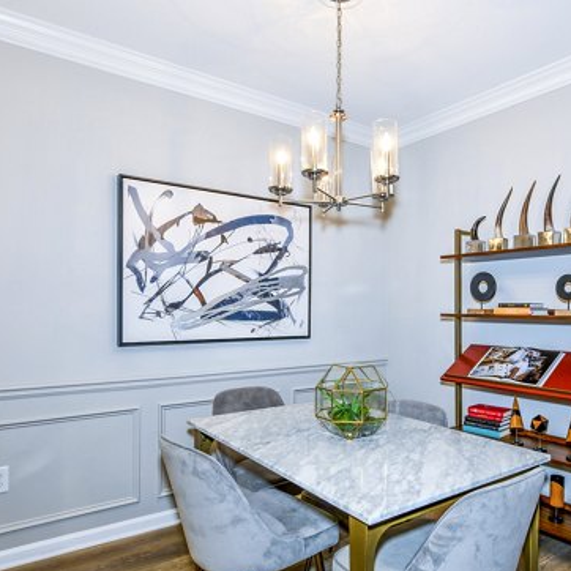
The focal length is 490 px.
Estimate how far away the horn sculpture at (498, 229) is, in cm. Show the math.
Opposite edges: (509, 188), (503, 250)
True size ≈ 36.4 cm
Apparent size = √((509 - 503)² + (250 - 188)²) = 62 px
Distance = focal length × true size / apparent size = 490 × 36.4 / 62 = 287.7 cm
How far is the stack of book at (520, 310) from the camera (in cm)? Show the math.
Opposite edges: (493, 308), (548, 309)
True size ≈ 30.1 cm
Apparent size = √((548 - 493)² + (309 - 308)²) = 55 px
Distance = focal length × true size / apparent size = 490 × 30.1 / 55 = 268.2 cm
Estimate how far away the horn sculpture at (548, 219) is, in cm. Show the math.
Opposite edges: (557, 174), (556, 244)
True size ≈ 36.0 cm
Apparent size = √((557 - 556)² + (244 - 174)²) = 70 px
Distance = focal length × true size / apparent size = 490 × 36.0 / 70 = 252.0 cm
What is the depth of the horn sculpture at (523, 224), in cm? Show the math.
Opposite edges: (532, 182), (529, 247)
True size ≈ 35.5 cm
Apparent size = √((532 - 529)² + (247 - 182)²) = 65 px
Distance = focal length × true size / apparent size = 490 × 35.5 / 65 = 267.6 cm
